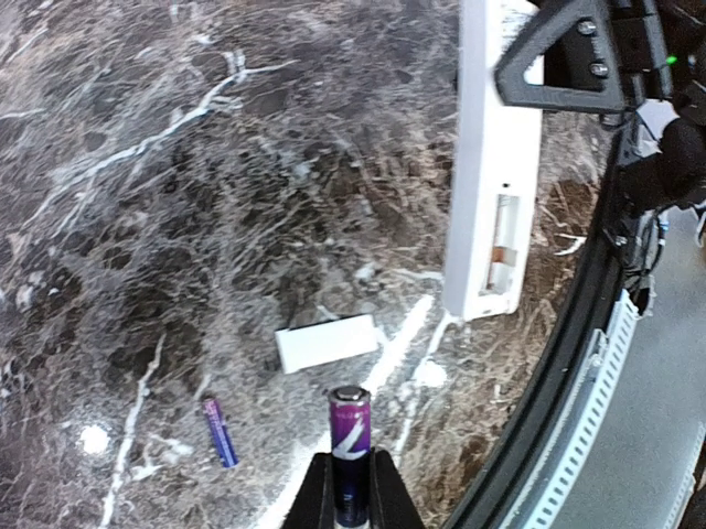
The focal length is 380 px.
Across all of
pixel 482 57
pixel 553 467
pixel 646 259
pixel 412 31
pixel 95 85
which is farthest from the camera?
pixel 646 259

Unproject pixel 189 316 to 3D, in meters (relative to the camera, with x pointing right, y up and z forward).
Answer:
(-0.091, -0.030, 0.210)

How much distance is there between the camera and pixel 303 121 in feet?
0.841

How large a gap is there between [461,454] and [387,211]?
18.9 cm

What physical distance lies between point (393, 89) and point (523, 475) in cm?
34.4

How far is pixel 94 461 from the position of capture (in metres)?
0.174

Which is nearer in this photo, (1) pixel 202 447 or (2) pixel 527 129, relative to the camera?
(2) pixel 527 129

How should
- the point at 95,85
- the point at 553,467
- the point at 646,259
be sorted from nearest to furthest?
the point at 95,85
the point at 553,467
the point at 646,259

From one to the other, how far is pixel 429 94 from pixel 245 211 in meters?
0.190

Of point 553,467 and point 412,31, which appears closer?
point 553,467

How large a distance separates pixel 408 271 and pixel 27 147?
28.7 centimetres

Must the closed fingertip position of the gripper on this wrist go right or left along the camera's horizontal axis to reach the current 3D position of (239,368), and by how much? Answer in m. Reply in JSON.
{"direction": "left", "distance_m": 0.064}

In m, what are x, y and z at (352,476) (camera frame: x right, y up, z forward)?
(0.002, -0.053, 0.085)

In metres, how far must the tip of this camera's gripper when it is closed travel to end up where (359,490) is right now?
0.008

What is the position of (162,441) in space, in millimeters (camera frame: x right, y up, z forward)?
(-107, -104, 191)

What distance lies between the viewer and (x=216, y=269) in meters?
0.220

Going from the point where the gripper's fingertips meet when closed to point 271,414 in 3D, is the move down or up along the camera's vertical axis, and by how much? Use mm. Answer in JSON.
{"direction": "down", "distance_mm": 36}

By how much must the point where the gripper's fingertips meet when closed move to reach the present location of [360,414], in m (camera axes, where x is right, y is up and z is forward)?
(0.001, 0.020, -0.010)

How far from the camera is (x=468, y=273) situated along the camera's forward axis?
152 mm

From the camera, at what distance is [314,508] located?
0.213 ft

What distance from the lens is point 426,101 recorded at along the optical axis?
29.6 centimetres

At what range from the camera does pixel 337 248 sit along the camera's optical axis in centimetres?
24.7

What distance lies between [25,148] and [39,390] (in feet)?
0.530

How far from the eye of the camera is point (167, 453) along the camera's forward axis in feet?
0.624

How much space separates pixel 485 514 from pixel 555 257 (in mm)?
234

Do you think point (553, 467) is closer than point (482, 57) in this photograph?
No

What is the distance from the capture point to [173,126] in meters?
0.226
